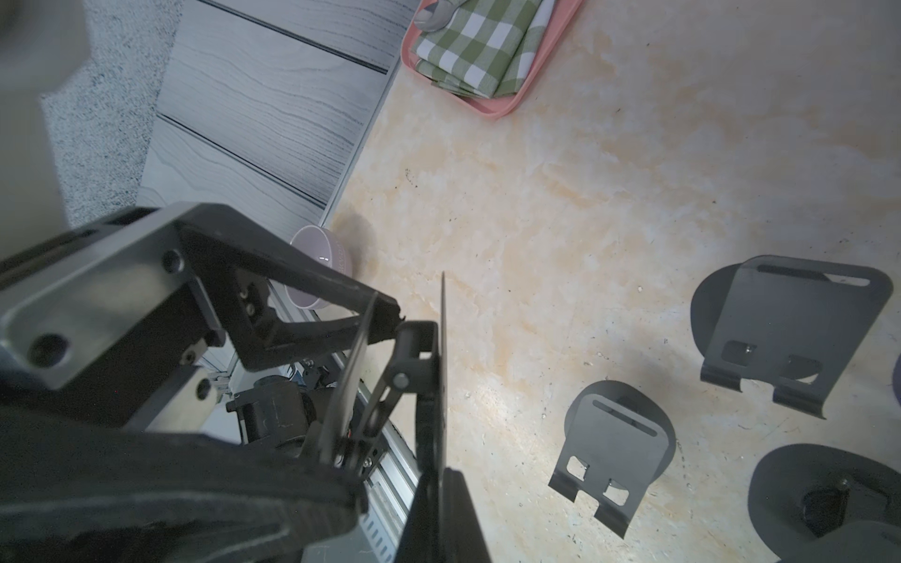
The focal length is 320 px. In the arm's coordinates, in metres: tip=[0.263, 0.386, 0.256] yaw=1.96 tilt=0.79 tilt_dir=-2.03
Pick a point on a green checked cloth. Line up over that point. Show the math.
Green checked cloth: pixel (478, 48)
Going straight down, the gripper lands at: (446, 479)
Error right in the picture ≈ -0.102 m (measured in the arm's xy plane; from this camera angle, the point appears right of the landing spot)
Error up in the picture ≈ 0.349 m
Picture right, in the arm's axes = (cos(yaw), sin(yaw)) = (cos(1.96), sin(1.96)) = (-0.379, 0.925)
Picture up, in the arm's axes = (-sin(yaw), cos(yaw)) = (-0.925, -0.379)
Move = error right × picture right + error up × picture up = -0.102 × (-0.379, 0.925) + 0.349 × (-0.925, -0.379) = (-0.284, -0.227) m
Goal = tip + move = (0.263, 0.386) + (-0.284, -0.227) = (-0.021, 0.159) m
Distance to move = √((-0.284)² + (-0.227)²) = 0.364 m
Lined up already (within 0.02 m)? 0.364 ≥ 0.02, so no
